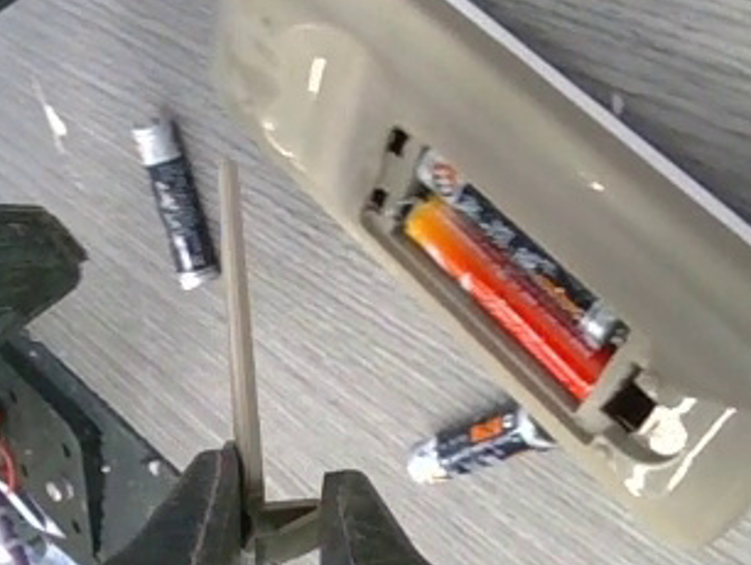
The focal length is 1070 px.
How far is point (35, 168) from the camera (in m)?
0.339
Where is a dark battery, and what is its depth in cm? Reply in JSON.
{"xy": [155, 138], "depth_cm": 26.0}
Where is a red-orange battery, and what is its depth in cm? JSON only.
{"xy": [494, 283], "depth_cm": 17.1}
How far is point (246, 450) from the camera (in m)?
0.143
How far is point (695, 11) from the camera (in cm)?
14.8
